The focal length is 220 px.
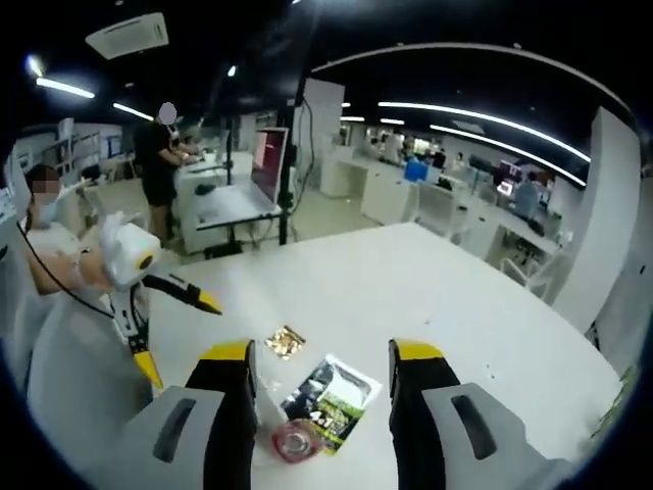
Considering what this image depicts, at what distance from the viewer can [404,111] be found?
4.186m

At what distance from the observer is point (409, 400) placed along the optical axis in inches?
2.24

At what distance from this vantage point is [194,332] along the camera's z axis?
0.370 metres

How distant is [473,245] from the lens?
1.820m

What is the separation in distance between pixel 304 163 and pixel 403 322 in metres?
4.142

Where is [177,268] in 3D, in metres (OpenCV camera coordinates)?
(-0.437, 0.069, 0.543)

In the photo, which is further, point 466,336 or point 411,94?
point 411,94

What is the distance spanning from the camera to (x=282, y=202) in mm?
789

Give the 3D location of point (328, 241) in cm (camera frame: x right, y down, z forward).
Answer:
(1.9, -1.7, 79.6)

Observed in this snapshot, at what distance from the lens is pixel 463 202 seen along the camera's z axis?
1.978m

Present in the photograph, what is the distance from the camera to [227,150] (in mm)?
1376

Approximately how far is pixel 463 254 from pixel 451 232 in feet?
3.341

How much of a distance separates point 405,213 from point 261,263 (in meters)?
2.248

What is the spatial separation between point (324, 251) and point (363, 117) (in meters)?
4.868

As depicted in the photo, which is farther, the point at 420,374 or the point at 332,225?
the point at 332,225

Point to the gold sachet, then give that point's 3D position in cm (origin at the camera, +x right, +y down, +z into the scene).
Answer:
(287, 341), at (-7.0, 18.9, 39.6)

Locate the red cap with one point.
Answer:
[298,439]

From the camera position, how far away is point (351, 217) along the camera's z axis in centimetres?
305.9

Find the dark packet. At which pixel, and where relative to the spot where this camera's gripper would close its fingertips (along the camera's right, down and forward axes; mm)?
(332,400), offset (4, 198, 162)

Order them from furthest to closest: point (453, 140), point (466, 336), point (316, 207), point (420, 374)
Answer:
point (453, 140) > point (316, 207) > point (466, 336) > point (420, 374)
